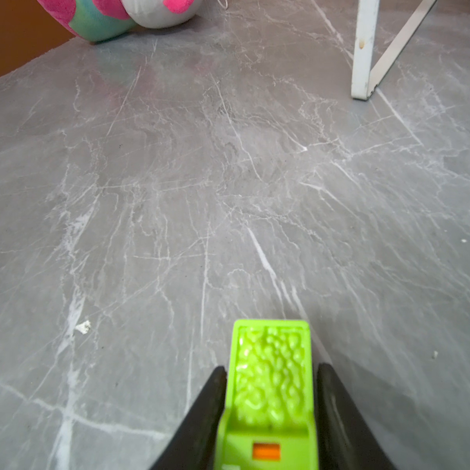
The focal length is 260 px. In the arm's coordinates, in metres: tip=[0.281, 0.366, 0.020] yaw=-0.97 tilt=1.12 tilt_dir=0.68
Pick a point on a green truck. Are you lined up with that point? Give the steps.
Green truck: at (271, 386)
Where the gripper would land if lowered vertically: (274, 379)
Error right in the picture: about 0.002 m
Error up in the picture: about -0.005 m
Picture right, in the arm's axes = (cos(yaw), sin(yaw)) = (cos(-0.97), sin(-0.97)) = (0.565, -0.825)
Picture up, in the arm's axes = (-sin(yaw), cos(yaw)) = (0.825, 0.565)
Move = error right * picture right + error up * picture up = 0.002 * (0.565, -0.825) + (-0.005) * (0.825, 0.565) = (-0.003, -0.004) m
Target = tip + move = (0.281, 0.366) + (-0.003, -0.004) = (0.278, 0.362) m
Length of the move = sqrt((-0.003)^2 + (-0.004)^2) = 0.005 m
Lined up (within 0.02 m)? 0.005 < 0.02, so yes
